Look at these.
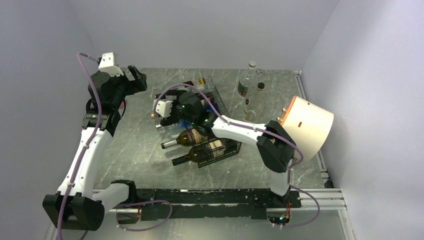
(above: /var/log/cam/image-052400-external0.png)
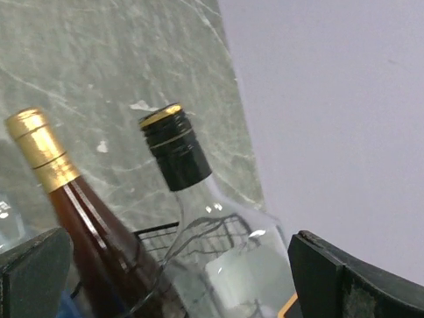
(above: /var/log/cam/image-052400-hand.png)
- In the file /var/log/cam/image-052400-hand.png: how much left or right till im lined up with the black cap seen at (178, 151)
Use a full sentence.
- Measured sideways from the fingers, the position of the black cap seen at (178, 151) is 0.3 cm left.
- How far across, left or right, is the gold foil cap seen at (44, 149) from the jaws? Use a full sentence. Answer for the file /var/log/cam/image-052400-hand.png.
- Measured left/right from the fingertips, the gold foil cap seen at (44, 149) sits 10.5 cm left.
